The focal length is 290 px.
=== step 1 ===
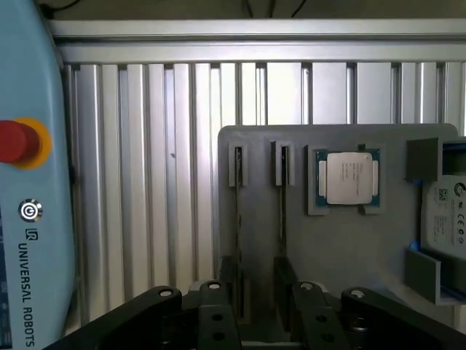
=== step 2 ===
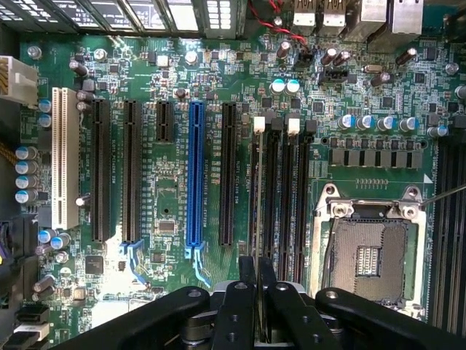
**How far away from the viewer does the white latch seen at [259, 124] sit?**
Around 16.9 cm.

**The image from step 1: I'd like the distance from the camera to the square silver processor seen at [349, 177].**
Roughly 23.2 cm.

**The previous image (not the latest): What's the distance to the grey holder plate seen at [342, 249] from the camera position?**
Roughly 24.7 cm from the viewpoint.

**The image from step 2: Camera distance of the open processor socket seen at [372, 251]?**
I'd estimate 19.0 cm.

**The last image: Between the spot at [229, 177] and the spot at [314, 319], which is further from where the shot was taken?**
My answer is the spot at [229, 177].

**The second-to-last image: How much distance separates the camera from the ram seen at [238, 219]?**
Around 24.1 cm.

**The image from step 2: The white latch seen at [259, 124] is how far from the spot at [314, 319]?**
approx 11.2 cm

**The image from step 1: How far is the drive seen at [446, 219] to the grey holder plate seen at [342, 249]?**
Roughly 8.0 cm.

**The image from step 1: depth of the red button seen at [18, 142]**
18.8 cm from the camera.

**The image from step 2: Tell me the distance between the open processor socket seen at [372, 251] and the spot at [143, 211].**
Somewhere around 15.5 cm.

